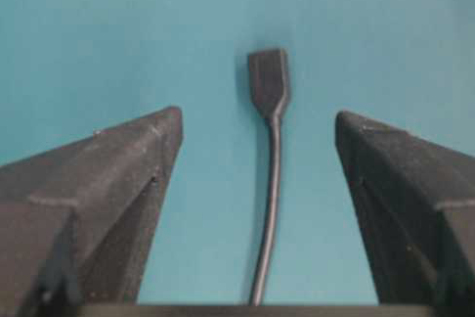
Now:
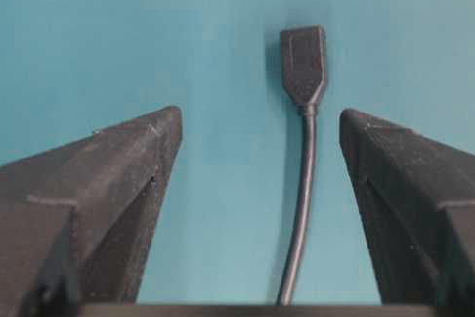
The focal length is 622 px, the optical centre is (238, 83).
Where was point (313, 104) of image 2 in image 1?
[277, 115]
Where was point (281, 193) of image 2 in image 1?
[252, 196]
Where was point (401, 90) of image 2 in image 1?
[354, 101]
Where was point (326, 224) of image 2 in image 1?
[293, 222]
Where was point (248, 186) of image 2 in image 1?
[222, 191]
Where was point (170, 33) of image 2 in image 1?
[150, 58]
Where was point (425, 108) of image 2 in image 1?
[376, 116]
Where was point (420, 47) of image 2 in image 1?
[370, 63]
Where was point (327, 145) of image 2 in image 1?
[292, 151]
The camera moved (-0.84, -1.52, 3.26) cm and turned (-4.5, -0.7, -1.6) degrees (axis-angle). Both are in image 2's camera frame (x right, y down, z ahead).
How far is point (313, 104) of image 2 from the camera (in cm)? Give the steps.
Match in image 1: (277, 115)
Lens distortion: small
Without the rotation = (277, 115) rotated by (4.5, 0.7, 1.6) degrees = (284, 67)
Parallax in y = 67 − 104 = -37 px
Pixels from centre = 67 − 83 = -16 px
Depth = (focal length × move down − pixels from centre × move ahead) ÷ parallax = (622 × (-1.52) − (-16) × 3.26) ÷ (-37) = (-945.44 − (-52.16)) ÷ (-37) = -893.28 ÷ (-37) = 24.1 cm
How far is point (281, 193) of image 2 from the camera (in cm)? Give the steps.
Match in image 1: (252, 196)
Lens distortion: small
Without the rotation = (252, 196) rotated by (4.5, 0.7, 1.6) degrees = (257, 147)
Parallax in y = 147 − 193 = -46 px
Pixels from centre = 147 − 83 = 64 px
Depth = (focal length × move down − pixels from centre × move ahead) ÷ parallax = (622 × (-1.52) − 64 × 3.26) ÷ (-46) = (-945.44 − 208.64) ÷ (-46) = -1154.08 ÷ (-46) = 25.1 cm
